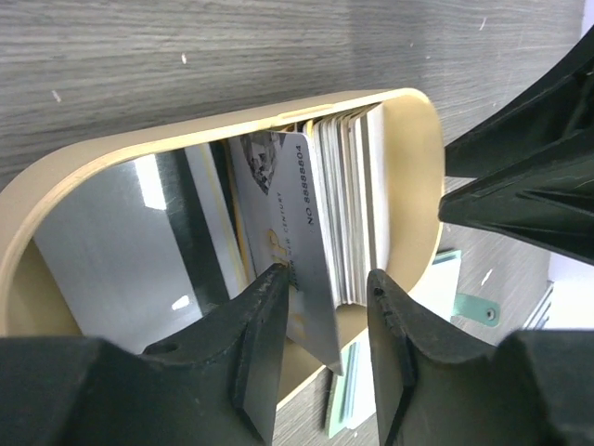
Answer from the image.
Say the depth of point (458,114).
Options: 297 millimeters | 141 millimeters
297 millimeters
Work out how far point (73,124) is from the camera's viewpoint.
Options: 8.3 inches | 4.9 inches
4.9 inches
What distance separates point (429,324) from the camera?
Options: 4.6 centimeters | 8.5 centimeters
8.5 centimeters
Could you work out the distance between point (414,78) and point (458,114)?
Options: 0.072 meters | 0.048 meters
0.072 meters
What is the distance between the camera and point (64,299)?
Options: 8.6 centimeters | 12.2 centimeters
12.2 centimeters
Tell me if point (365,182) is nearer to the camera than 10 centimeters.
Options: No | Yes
No
